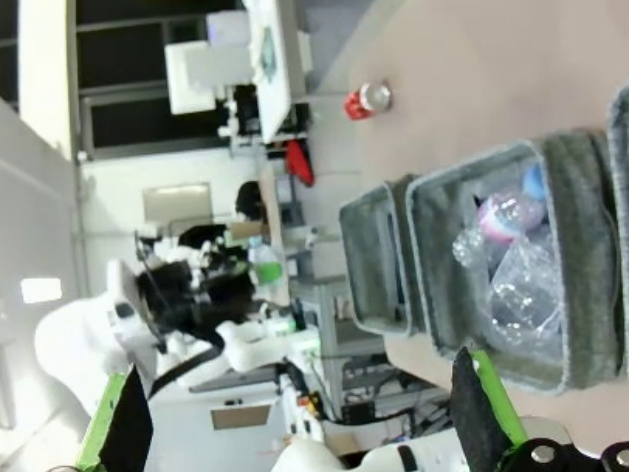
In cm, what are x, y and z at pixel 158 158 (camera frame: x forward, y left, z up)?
(569.6, 160.3, 80.0)

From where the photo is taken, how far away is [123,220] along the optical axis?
5633 mm

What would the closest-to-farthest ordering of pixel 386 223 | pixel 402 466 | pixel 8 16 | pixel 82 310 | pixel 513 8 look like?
pixel 513 8 < pixel 82 310 < pixel 402 466 < pixel 386 223 < pixel 8 16

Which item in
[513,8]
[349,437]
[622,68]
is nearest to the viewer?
[622,68]

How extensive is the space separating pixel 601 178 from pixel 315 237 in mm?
2205

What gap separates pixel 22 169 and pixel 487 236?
436.9cm

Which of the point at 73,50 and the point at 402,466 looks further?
the point at 73,50

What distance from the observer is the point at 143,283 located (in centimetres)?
69.5

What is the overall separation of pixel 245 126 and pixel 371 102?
4.903 meters

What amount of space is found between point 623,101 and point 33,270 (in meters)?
4.497

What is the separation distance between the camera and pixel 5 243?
3590mm

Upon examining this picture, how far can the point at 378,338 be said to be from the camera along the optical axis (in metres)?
2.466

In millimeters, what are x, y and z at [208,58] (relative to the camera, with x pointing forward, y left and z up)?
(4921, 949, 1613)

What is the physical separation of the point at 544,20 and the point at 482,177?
0.668ft

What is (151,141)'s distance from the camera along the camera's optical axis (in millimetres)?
5675

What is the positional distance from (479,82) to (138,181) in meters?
5.412

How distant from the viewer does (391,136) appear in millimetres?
956

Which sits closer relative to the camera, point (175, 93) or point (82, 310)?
point (82, 310)

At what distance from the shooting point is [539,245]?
1.665 ft

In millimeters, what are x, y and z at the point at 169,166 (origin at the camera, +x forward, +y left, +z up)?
(5723, 1491, 720)

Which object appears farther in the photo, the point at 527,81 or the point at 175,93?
the point at 175,93

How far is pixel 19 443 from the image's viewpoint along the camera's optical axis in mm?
3253

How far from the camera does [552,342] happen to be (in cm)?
54.9
